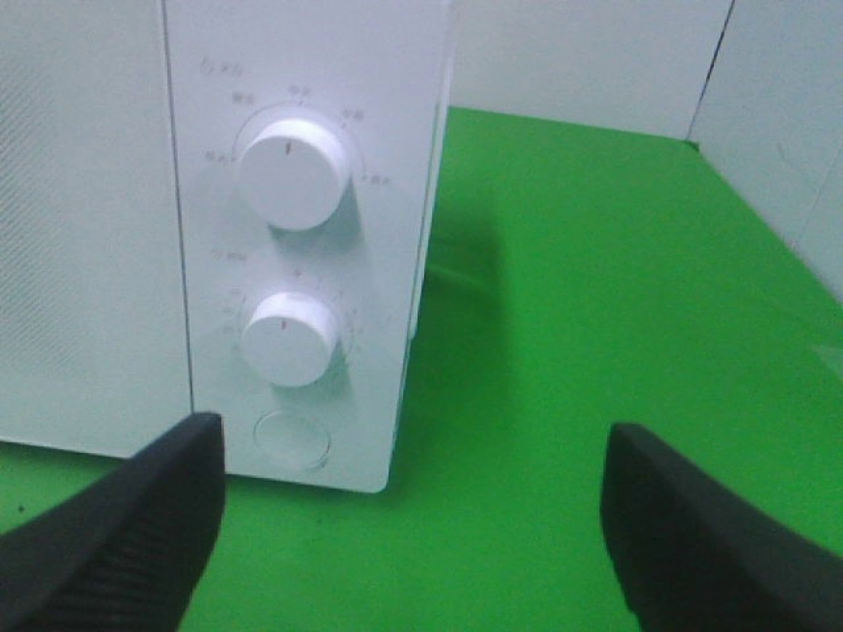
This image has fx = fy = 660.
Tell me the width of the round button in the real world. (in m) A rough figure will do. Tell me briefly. 0.04 m
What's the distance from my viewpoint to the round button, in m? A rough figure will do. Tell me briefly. I'd say 0.31 m.
